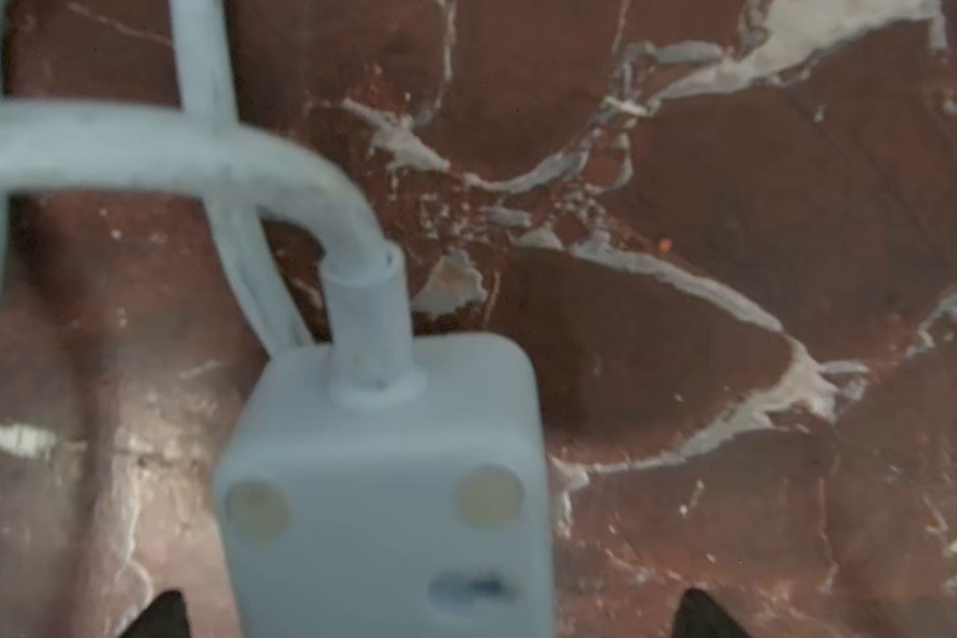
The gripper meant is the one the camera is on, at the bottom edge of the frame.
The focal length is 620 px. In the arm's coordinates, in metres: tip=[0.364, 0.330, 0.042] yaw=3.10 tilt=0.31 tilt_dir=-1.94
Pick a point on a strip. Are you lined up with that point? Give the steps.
Strip: at (401, 568)
Spot straight below the gripper: (431, 621)
Offset right in the picture ≈ -0.006 m
Offset up in the picture ≈ 0.016 m
Picture right, in the arm's axes = (cos(yaw), sin(yaw)) = (cos(3.10), sin(3.10)) = (-0.999, 0.042)
Picture up, in the arm's axes = (-sin(yaw), cos(yaw)) = (-0.042, -0.999)
Move = offset right × picture right + offset up × picture up = -0.006 × (-0.999, 0.042) + 0.016 × (-0.042, -0.999) = (0.005, -0.016) m
Target = tip + move = (0.364, 0.330) + (0.005, -0.016) = (0.369, 0.314) m
Distance to move = √(0.005² + (-0.016)²) = 0.017 m
Lined up (within 0.02 m)? 0.017 < 0.02, so yes
